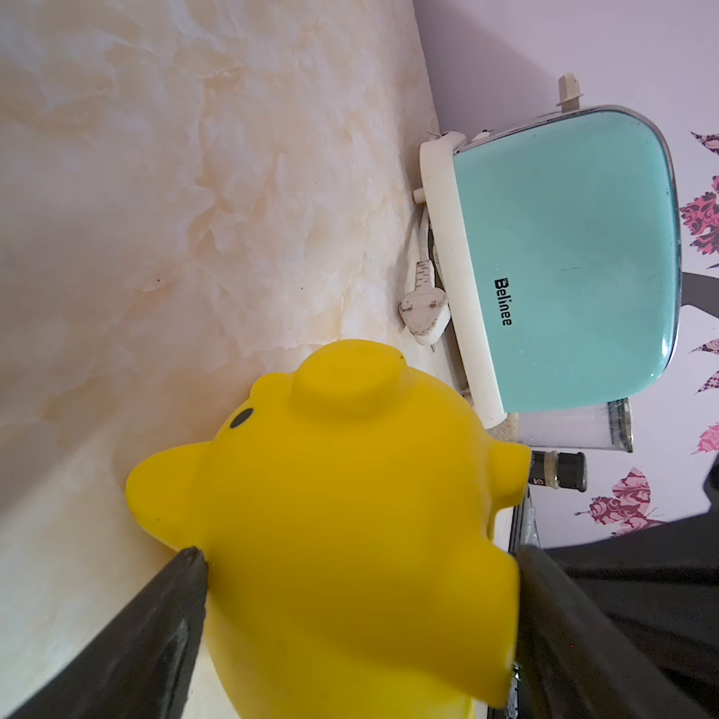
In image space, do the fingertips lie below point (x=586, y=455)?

Yes.

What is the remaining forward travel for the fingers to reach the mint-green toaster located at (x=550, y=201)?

11.3 inches.

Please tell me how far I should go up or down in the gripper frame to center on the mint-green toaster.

1.4 inches up.

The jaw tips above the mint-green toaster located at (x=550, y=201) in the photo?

No.

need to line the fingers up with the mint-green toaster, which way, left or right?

Right.

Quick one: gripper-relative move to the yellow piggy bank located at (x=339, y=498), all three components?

0.1 inches left, 0.6 inches up, 0.2 inches forward.

